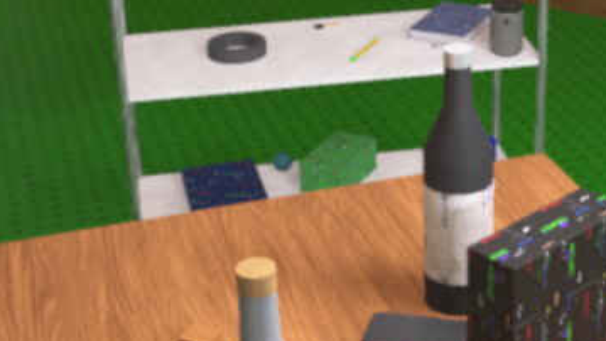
* **depth reading for the spot at (478, 154):** 4.6 feet.
* **farther from lens, the spot at (449, 331) or the spot at (525, 276):** The spot at (449, 331).
* **the spot at (525, 276) / the spot at (449, 331) distance:** 0.9 feet.
